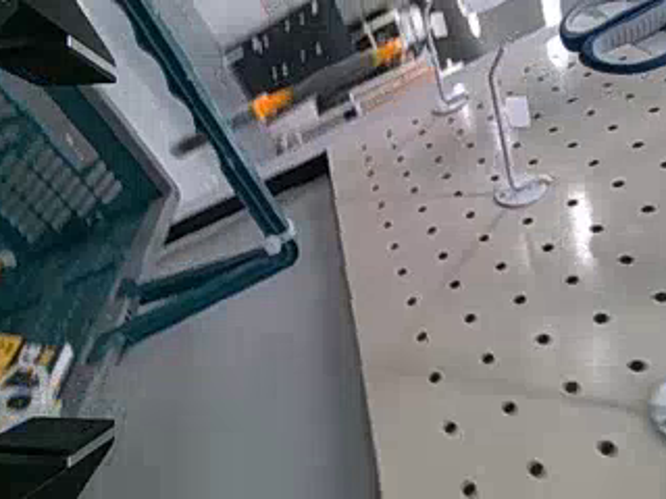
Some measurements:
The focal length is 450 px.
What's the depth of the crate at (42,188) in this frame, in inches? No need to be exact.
~14 inches
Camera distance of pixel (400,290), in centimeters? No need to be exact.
~29 centimeters
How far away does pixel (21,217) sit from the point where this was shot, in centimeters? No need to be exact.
~36 centimeters
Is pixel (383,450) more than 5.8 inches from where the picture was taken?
yes
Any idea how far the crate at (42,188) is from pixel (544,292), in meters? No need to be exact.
~0.37 meters
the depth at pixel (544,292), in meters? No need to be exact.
~0.24 meters
